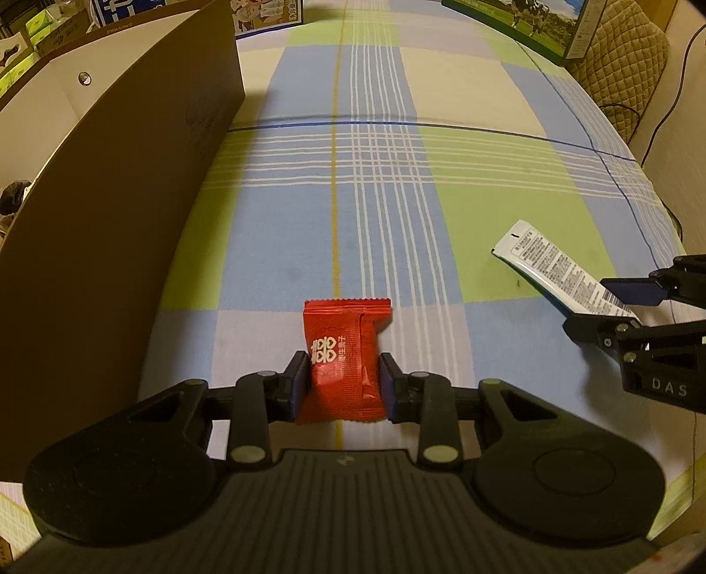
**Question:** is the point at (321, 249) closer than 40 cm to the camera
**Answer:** Yep.

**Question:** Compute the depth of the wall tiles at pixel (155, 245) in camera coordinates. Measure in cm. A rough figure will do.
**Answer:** Not in this picture.

